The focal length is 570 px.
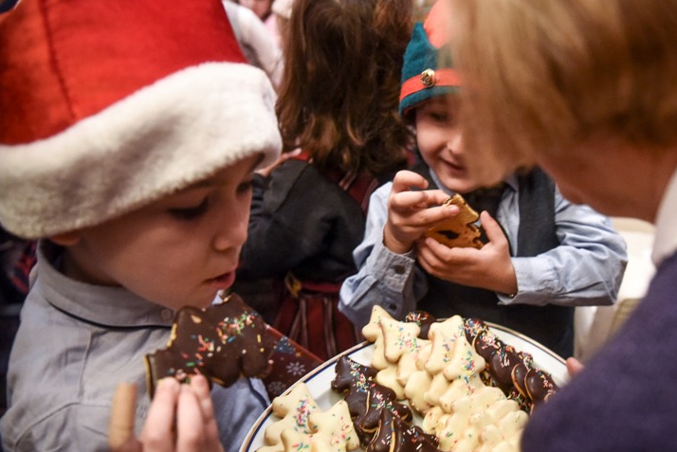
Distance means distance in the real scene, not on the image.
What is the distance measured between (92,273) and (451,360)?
1.93ft

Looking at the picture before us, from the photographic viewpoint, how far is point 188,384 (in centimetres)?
62

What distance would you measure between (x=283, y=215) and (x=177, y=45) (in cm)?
62

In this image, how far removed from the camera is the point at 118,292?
2.61 ft

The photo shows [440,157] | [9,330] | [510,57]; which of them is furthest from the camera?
[9,330]

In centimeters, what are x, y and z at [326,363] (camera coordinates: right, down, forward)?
(-2, 25, 102)

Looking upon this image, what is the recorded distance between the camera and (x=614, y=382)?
34cm

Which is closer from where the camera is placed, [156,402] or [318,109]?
[156,402]

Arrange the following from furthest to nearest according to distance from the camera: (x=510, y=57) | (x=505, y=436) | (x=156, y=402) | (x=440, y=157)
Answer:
(x=440, y=157)
(x=505, y=436)
(x=156, y=402)
(x=510, y=57)

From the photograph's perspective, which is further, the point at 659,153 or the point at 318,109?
the point at 318,109

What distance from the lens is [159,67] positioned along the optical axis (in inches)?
24.7

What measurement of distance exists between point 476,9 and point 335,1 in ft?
2.70

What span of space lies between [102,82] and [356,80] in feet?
2.26

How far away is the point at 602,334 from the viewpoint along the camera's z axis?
1.54m

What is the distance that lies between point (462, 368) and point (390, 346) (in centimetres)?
13

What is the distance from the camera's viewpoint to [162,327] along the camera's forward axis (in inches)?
33.0

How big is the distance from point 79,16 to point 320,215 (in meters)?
0.67

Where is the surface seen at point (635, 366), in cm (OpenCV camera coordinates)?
(19, 9, 34)

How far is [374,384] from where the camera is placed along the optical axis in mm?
971

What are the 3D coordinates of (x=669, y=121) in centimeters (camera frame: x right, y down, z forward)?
(25, -8, 42)

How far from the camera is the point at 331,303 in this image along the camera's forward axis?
1.31m

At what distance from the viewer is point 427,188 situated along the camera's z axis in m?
1.10

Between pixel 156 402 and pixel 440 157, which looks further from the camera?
pixel 440 157
